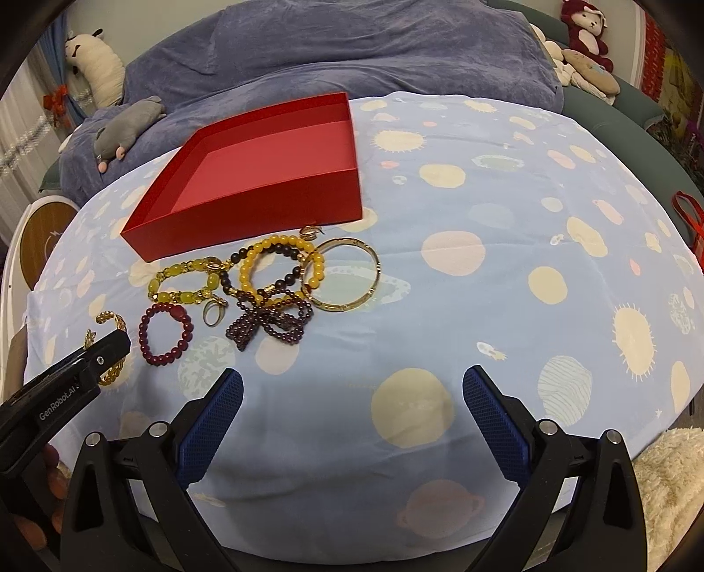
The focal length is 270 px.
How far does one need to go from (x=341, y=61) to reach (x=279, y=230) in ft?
3.58

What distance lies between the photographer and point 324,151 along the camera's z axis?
0.30 meters

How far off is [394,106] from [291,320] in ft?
1.30

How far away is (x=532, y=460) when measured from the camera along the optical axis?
0.183 ft

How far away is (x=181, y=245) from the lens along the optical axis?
0.731 ft

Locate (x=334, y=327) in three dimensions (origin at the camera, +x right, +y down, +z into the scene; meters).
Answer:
(-0.012, 0.020, 0.171)

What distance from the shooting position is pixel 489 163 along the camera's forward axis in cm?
25.5

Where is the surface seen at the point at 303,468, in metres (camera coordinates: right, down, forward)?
(-0.027, 0.094, 0.126)

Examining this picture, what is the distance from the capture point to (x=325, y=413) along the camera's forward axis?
142 millimetres

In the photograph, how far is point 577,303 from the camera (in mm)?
155

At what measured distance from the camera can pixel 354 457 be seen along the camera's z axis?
0.417 feet

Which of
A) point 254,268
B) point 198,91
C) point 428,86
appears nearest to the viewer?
point 254,268

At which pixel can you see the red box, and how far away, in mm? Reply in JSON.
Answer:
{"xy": [264, 193], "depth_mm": 188}

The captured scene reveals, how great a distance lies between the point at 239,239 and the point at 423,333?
175mm

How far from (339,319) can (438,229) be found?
10.8 centimetres

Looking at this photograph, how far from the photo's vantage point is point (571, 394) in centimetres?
12.3

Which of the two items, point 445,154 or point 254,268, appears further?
point 445,154

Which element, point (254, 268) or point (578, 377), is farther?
point (254, 268)
